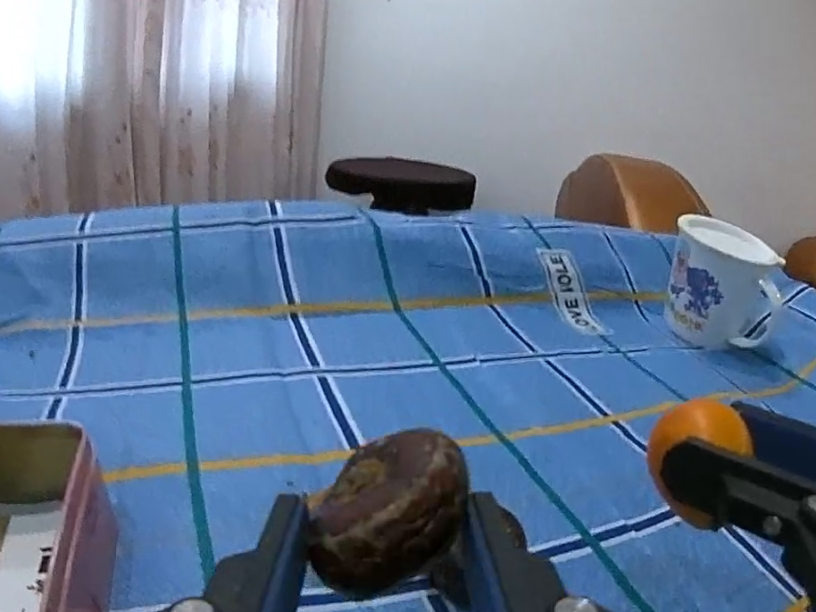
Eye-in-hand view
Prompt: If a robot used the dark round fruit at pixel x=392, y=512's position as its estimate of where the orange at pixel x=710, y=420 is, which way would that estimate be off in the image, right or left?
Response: left

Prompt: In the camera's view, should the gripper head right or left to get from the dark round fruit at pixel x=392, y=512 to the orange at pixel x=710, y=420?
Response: right

